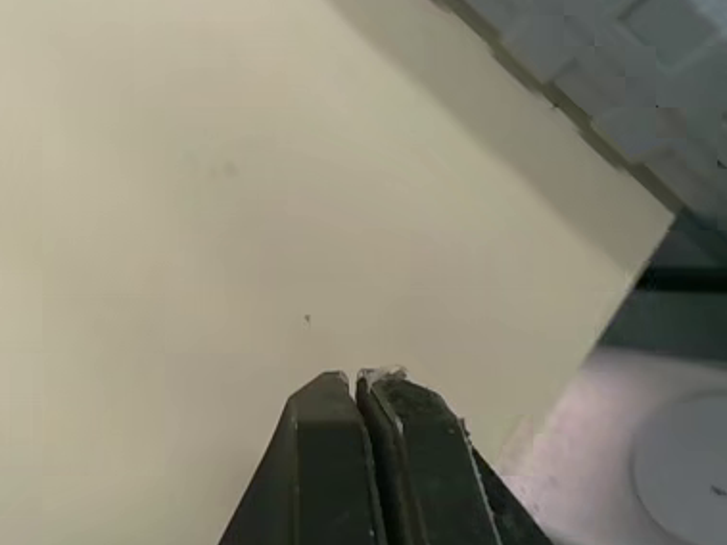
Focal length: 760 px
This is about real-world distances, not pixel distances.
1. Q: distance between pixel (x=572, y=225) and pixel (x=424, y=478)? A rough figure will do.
107 millimetres
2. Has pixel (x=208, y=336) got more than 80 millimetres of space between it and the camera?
Yes
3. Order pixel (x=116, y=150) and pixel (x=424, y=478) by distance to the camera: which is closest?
Pixel (x=424, y=478)
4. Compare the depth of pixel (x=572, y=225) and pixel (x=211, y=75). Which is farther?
Pixel (x=572, y=225)
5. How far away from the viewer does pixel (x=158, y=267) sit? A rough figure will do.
128 millimetres
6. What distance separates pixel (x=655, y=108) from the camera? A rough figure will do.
148 millimetres
